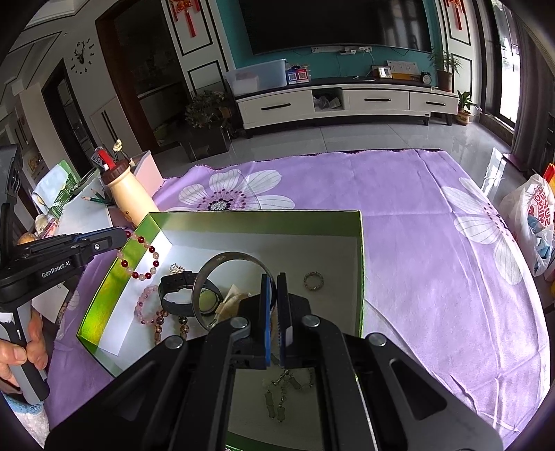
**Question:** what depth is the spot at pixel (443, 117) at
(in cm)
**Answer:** 141.7 centimeters

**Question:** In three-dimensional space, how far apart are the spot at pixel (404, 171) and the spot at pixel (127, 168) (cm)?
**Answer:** 50.6 centimeters

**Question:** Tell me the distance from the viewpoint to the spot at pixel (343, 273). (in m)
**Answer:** 0.218 meters

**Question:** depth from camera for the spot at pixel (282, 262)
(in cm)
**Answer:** 25.0 centimeters

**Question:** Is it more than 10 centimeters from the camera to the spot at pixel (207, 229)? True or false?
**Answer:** true

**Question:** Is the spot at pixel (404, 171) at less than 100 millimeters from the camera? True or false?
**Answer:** false

